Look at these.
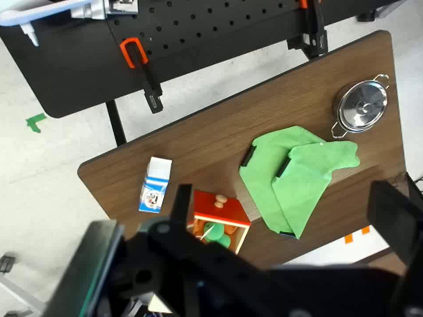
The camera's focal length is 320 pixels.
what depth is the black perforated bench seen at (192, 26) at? 48.1 centimeters
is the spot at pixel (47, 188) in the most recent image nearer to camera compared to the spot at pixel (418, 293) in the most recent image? no
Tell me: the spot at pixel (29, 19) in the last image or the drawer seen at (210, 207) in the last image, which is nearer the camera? the spot at pixel (29, 19) in the last image
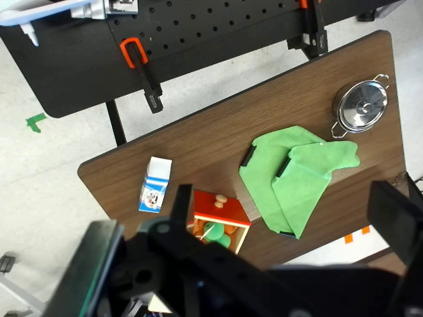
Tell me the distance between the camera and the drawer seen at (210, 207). 62.7 centimeters
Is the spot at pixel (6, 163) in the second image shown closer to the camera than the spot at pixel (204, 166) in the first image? no
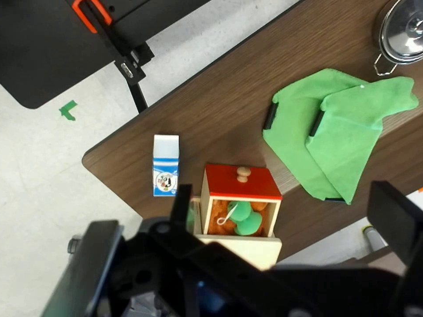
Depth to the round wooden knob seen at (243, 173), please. 55.3 centimeters
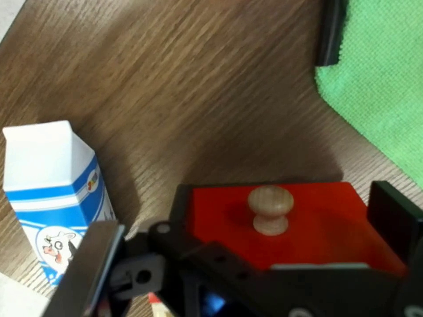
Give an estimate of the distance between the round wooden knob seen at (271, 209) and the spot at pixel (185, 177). 7.5 centimeters
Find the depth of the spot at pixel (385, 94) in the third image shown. 51.5 centimeters
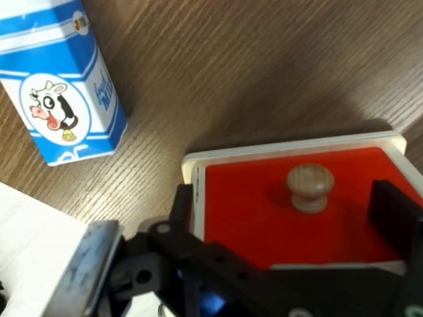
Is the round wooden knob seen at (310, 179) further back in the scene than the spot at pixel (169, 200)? no
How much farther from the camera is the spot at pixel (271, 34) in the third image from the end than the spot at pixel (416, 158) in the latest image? 24.1 centimeters
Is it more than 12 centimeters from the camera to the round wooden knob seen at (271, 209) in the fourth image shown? yes
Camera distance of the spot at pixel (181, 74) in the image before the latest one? 19.1 centimeters
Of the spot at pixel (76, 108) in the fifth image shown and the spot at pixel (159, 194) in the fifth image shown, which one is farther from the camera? the spot at pixel (159, 194) in the fifth image shown
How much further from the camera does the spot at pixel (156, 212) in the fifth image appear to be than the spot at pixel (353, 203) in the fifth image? 9.3 centimeters
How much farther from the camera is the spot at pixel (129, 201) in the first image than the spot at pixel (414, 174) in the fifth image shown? 46.9 centimeters
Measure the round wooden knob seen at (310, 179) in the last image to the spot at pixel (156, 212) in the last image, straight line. 14.0 centimeters
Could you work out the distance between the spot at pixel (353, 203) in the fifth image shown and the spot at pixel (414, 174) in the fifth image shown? 4.3 centimeters
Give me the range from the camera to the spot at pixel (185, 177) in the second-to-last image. 22.3 centimeters
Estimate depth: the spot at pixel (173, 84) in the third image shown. 127.6 centimeters
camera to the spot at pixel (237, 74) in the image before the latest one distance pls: 18.9 centimeters
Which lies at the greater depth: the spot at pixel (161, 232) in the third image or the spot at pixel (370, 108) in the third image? the spot at pixel (370, 108) in the third image
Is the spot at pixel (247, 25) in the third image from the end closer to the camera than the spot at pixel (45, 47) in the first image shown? no
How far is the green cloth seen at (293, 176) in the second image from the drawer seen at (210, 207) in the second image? 18.9 centimeters
